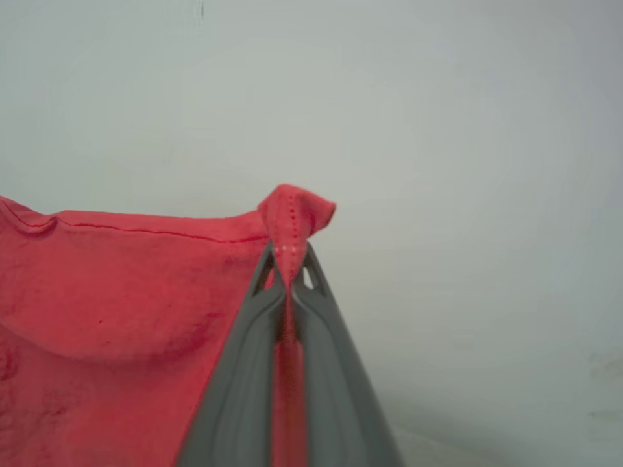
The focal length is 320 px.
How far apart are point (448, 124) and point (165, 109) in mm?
434

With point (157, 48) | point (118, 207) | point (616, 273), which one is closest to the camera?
point (616, 273)

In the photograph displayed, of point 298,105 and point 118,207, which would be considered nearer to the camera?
point 298,105

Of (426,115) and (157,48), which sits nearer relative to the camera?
(426,115)

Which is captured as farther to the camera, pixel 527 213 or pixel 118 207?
pixel 118 207

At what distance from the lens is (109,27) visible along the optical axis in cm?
49.3

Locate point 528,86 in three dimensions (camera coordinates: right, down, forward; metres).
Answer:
(0.242, -0.164, 0.364)

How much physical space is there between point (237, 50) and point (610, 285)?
1.894 ft

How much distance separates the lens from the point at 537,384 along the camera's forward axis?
1.552 feet

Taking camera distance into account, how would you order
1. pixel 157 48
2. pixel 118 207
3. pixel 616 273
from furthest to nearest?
pixel 118 207, pixel 157 48, pixel 616 273

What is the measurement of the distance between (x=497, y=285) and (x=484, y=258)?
4.3 cm

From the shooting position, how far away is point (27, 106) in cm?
60.9

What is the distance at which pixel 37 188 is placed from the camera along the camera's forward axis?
0.69 m

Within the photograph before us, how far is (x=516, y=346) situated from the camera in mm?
465

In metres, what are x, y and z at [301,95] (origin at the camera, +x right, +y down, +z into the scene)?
(-0.015, -0.194, 0.440)

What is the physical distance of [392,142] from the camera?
0.43 meters

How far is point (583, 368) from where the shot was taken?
1.459 feet

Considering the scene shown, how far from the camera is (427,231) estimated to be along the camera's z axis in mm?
450

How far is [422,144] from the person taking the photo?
41.6cm

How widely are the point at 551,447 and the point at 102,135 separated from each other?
0.93 m

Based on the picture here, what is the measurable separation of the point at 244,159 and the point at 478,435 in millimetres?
592

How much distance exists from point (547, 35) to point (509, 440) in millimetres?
574

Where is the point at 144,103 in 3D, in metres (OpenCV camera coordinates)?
(-0.289, -0.226, 0.520)
